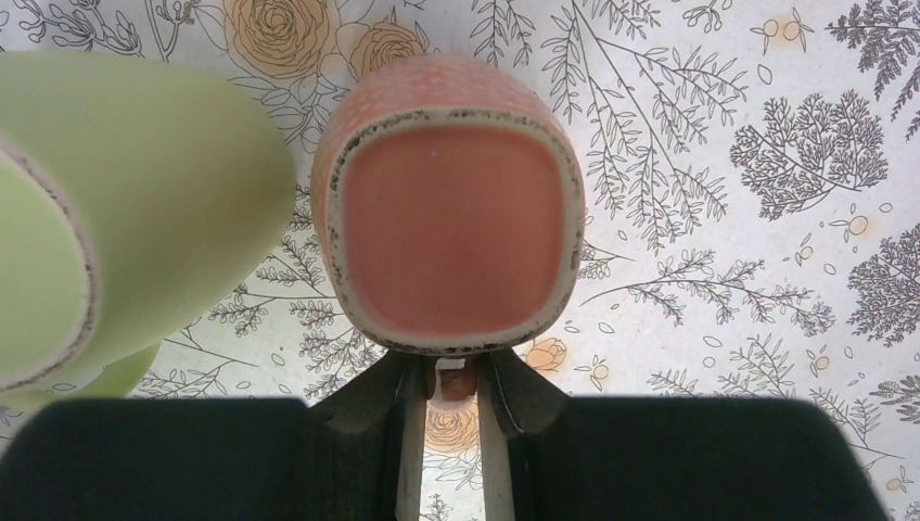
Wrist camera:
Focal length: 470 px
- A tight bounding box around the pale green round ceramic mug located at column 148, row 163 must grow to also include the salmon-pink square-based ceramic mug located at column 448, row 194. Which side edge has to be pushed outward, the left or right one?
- right
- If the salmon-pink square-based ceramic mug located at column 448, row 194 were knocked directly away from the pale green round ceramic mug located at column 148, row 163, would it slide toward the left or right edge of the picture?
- right
